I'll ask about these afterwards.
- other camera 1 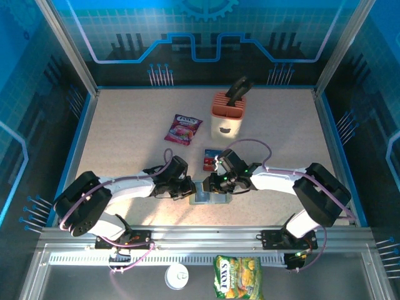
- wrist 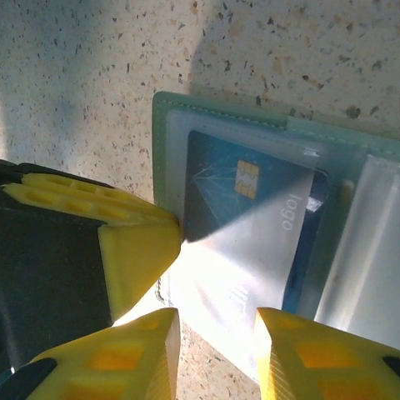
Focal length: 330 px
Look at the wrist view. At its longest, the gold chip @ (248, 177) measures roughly 1.1 centimetres.
